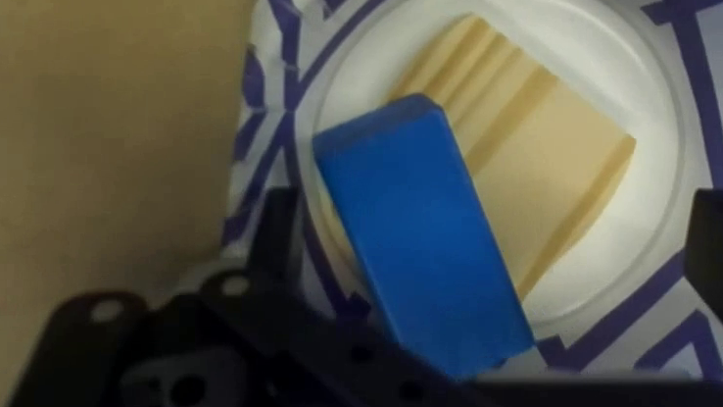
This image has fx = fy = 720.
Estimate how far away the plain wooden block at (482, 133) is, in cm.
20.0
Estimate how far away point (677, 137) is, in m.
0.197
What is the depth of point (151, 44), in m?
0.126
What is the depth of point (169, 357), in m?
0.111
